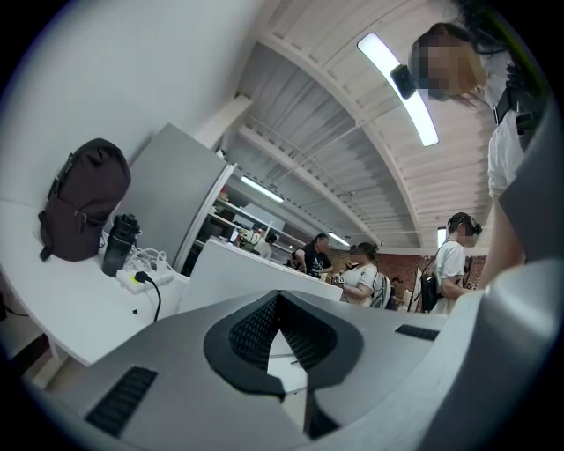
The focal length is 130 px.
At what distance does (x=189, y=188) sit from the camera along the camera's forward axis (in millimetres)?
688

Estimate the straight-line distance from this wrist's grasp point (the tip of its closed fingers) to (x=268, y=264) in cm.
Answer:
19.4

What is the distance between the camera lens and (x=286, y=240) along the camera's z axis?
4250mm

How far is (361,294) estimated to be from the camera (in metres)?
1.047

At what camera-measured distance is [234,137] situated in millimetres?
2157

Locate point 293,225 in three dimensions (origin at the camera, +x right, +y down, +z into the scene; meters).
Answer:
(0.457, 0.079, 4.388)

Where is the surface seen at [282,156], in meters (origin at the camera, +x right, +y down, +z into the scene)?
(0.045, -1.289, 2.422)

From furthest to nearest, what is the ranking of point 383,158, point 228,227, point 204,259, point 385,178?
1. point 228,227
2. point 385,178
3. point 383,158
4. point 204,259

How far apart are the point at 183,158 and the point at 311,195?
314.6 centimetres

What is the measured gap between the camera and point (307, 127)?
1749 millimetres

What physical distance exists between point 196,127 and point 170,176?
36.65 inches

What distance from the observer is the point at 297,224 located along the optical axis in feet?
14.491

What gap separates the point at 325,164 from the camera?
2.323 meters

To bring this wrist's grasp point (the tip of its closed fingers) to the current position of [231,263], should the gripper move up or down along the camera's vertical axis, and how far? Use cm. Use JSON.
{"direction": "down", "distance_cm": 3.2}

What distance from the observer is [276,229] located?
12.930 feet

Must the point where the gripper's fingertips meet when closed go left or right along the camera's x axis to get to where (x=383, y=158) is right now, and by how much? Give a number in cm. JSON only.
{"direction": "right", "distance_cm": 141.7}

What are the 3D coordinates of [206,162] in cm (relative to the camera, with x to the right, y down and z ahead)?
(-46.5, -38.2, 73.9)

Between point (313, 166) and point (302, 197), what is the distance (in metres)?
1.287

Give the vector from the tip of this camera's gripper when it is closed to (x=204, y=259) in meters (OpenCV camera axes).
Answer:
(-0.154, 0.018, 0.123)

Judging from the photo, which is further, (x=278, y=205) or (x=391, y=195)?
(x=278, y=205)

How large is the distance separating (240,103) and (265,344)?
2.301 meters

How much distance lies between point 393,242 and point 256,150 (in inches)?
204.00

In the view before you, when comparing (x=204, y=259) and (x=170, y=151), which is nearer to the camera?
(x=204, y=259)

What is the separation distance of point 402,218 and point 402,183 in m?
1.558

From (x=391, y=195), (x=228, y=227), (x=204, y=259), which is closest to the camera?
(x=204, y=259)

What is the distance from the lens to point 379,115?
999 mm

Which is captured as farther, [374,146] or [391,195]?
[391,195]
